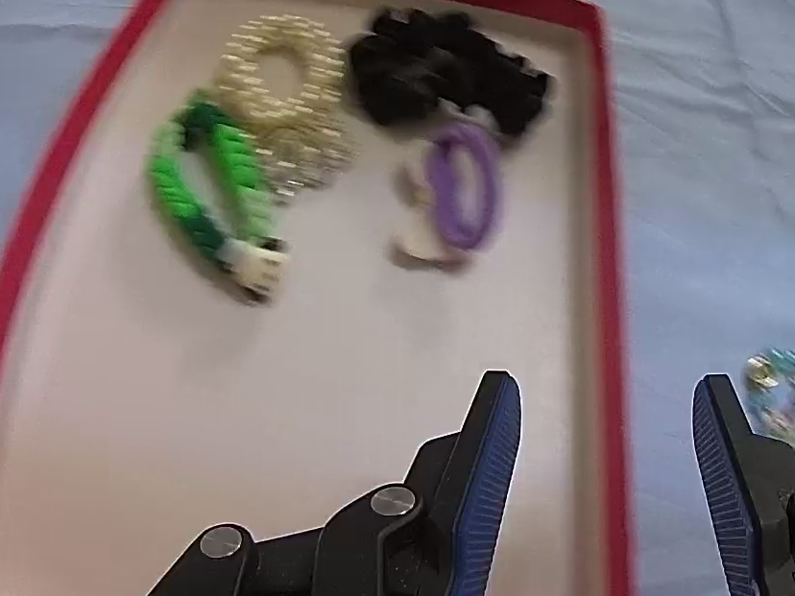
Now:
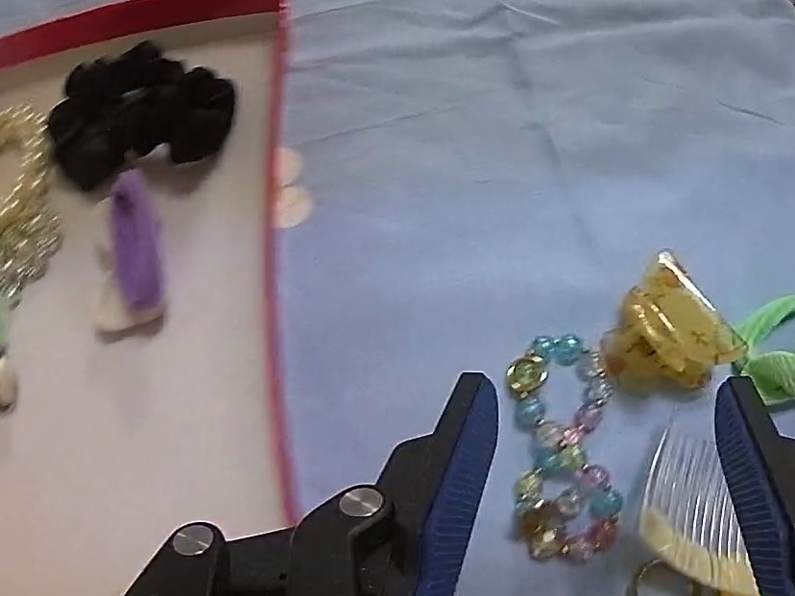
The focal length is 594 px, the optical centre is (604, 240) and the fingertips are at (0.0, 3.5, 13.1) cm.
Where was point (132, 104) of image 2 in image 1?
[447, 63]
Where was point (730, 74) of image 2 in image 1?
out of view
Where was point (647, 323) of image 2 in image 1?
out of view
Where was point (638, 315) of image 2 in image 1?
out of view
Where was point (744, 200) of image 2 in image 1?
out of view
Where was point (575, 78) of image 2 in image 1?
[794, 160]
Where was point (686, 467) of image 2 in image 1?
out of view
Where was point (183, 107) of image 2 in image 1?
[519, 87]
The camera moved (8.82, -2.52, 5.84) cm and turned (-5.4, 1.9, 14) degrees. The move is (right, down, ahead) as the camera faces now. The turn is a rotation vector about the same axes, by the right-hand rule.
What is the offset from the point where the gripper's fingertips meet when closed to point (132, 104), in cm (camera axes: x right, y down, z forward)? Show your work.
In image 1: (447, 63)
Lens distortion: too large to triangulate
Estimated depth ≈ 15.9 cm
Right of the camera ≈ -17.0 cm
Down from the camera ≈ -4.9 cm
Offset = (right, down, depth) - fingertips = (-17.0, -4.9, 15.9) - (0.0, 3.5, 13.1) = (-17.0, -8.4, 2.8) cm
Is that point where the fingertips would close? no
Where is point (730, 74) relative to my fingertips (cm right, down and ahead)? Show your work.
In image 1: out of view, so can't triangulate
Estimated depth ≈ 27.3 cm
Right of the camera ≈ 6.0 cm
Down from the camera ≈ -8.0 cm
Offset = (right, down, depth) - fingertips = (6.0, -8.0, 27.3) - (0.0, 3.5, 13.1) = (6.0, -11.5, 14.2) cm
Is that point where the fingertips would close? no
